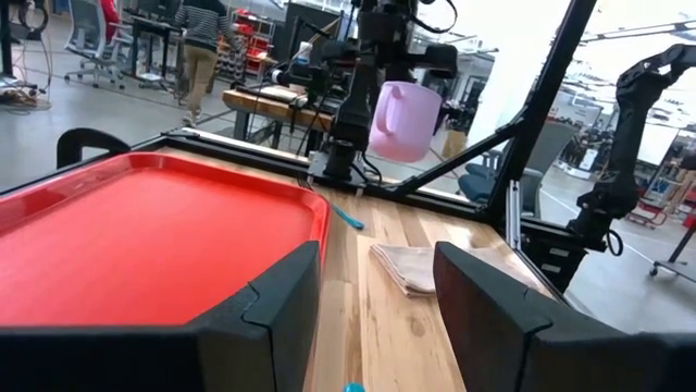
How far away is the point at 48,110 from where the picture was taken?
3.225 m

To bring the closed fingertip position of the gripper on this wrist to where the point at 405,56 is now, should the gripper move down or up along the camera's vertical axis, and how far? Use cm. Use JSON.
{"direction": "up", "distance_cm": 20.8}

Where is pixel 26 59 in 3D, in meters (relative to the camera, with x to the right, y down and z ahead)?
(-3.587, -1.556, 3.877)

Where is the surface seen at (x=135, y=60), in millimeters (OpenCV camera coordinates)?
(-2900, -1880, 4716)

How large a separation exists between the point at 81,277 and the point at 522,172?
0.755 m

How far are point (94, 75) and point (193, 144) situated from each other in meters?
4.997

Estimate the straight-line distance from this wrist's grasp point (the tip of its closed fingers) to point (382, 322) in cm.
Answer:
29.4

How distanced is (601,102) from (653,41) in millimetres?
741

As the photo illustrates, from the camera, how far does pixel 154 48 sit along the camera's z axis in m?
4.872

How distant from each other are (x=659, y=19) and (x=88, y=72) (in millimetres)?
6656

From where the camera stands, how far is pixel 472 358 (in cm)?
8.1

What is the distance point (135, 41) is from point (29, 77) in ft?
4.406

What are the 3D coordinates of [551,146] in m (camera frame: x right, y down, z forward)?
(1.183, -0.313, 2.054)

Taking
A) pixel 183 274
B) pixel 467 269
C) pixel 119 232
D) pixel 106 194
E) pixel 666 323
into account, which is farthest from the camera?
pixel 666 323

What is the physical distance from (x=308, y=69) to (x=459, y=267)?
5.610 ft

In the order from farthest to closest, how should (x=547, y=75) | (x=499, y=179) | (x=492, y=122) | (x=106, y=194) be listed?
(x=492, y=122), (x=499, y=179), (x=547, y=75), (x=106, y=194)

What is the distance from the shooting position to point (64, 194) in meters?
0.443

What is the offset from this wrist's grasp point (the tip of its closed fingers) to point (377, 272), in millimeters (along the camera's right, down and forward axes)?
(27, 79, 365)

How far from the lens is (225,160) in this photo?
0.740 meters

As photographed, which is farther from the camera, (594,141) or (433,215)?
(594,141)

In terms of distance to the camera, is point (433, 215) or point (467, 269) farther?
point (433, 215)

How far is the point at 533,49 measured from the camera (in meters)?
3.638

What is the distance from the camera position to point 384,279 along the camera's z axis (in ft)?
1.523

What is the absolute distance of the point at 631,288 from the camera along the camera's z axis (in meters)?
2.999

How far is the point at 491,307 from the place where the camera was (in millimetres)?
72

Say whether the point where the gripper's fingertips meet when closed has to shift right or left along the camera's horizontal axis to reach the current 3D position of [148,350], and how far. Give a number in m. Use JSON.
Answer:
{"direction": "left", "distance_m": 0.030}

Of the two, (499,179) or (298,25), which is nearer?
(499,179)
